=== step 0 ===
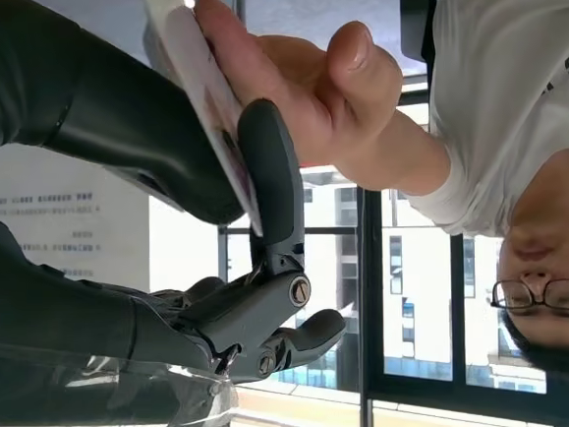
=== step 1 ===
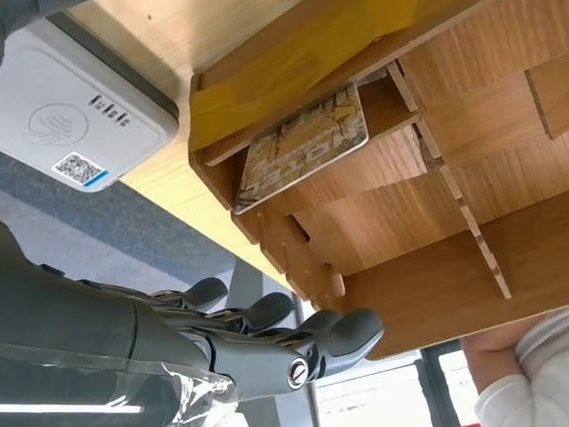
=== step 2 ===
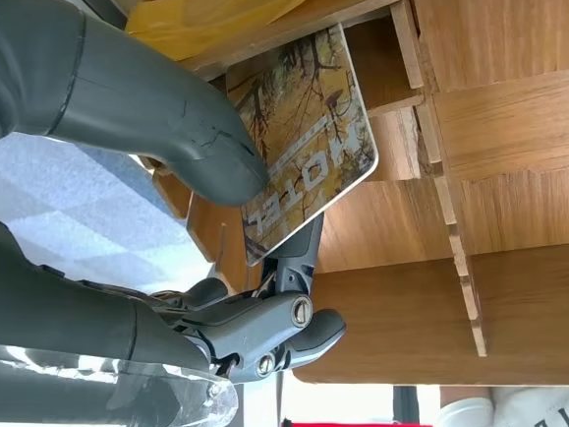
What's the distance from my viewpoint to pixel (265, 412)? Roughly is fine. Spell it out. One hundred twenty-three centimetres.
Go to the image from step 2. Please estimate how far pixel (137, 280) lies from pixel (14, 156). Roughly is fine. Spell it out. One hundred eighteen centimetres.
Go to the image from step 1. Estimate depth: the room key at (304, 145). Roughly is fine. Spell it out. Fifteen centimetres.
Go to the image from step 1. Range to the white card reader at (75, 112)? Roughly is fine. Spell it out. Twenty-one centimetres.
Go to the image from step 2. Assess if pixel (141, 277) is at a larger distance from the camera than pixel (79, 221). Yep.
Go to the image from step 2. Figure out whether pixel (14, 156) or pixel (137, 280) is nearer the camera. Pixel (14, 156).
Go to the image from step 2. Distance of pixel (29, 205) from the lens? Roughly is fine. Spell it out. One hundred ninety centimetres.
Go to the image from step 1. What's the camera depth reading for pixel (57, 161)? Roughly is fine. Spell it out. Twenty-three centimetres.
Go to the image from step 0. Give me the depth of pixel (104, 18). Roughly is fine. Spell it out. Two hundred five centimetres.
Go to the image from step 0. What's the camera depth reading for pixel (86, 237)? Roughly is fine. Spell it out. Two hundred ninety-six centimetres.
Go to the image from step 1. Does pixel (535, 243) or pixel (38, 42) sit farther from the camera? Pixel (535, 243).
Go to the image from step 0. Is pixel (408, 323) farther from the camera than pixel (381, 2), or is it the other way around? Pixel (408, 323).
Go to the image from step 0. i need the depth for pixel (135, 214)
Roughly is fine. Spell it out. Two hundred eighty-nine centimetres.
